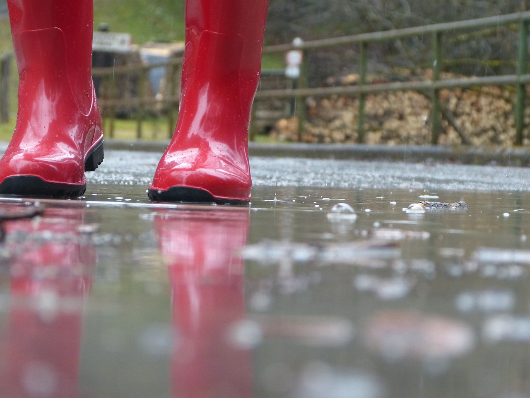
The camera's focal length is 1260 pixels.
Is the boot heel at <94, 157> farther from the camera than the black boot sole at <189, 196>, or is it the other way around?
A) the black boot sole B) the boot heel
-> B)
